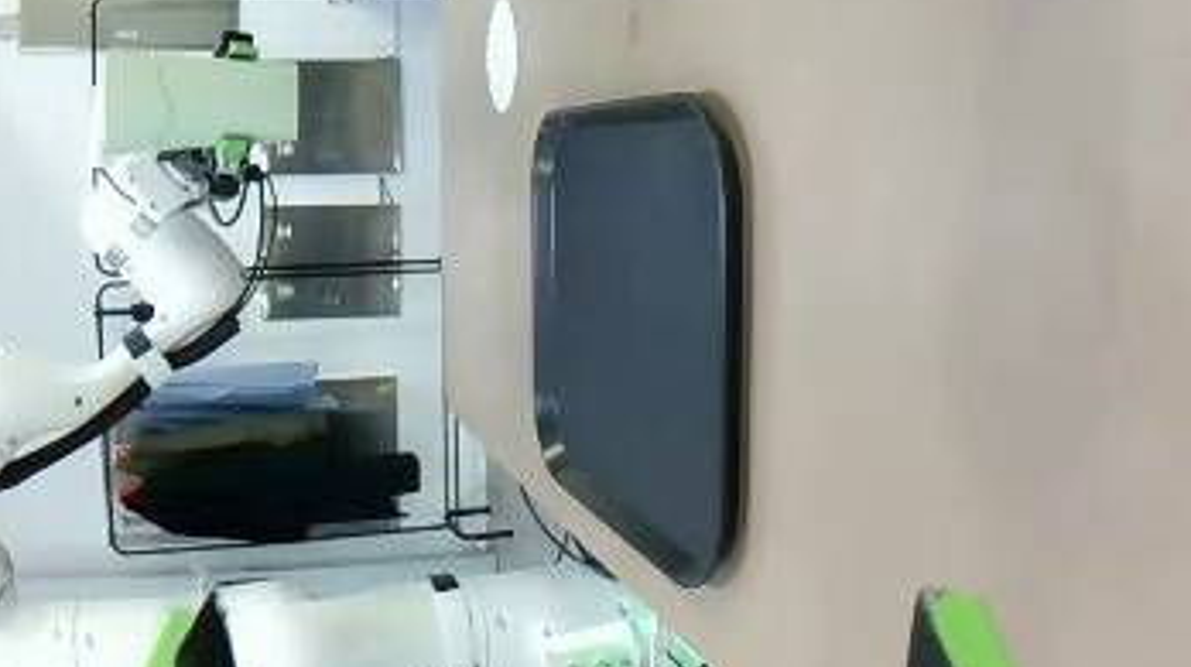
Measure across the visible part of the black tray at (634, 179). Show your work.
True size ≈ 26.4 cm
Edge pixels: (636, 100), (636, 548)
Apparent size = 548 - 100 = 448 px
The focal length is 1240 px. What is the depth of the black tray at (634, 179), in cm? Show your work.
Depth = focal length × true size / apparent size = 1240 × 26.4 / 448 = 73.1 cm
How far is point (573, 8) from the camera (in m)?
0.85
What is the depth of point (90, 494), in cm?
429.3
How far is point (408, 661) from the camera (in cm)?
110.1
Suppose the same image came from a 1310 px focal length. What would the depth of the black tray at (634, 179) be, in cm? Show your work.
Depth = focal length × true size / apparent size = 1310 × 26.4 / 448 = 77.2 cm
